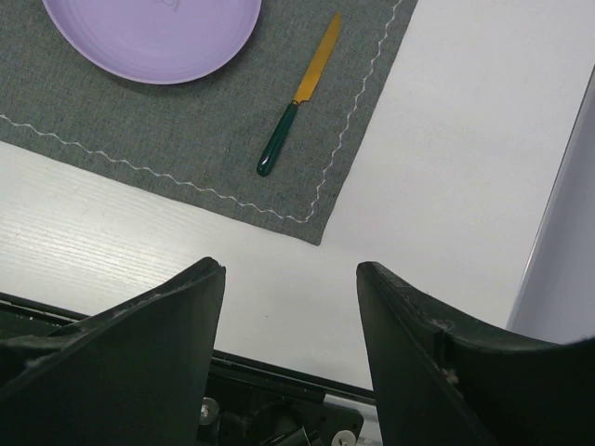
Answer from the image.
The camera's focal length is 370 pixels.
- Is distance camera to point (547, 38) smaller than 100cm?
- Yes
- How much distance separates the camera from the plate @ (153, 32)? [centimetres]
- I'd estimate 35.5cm.
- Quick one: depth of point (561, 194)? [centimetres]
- Around 46.4cm.
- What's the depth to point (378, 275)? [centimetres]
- It's about 11.9cm away.
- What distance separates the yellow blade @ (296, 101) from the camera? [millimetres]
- Close to 386mm.
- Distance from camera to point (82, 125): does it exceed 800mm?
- No
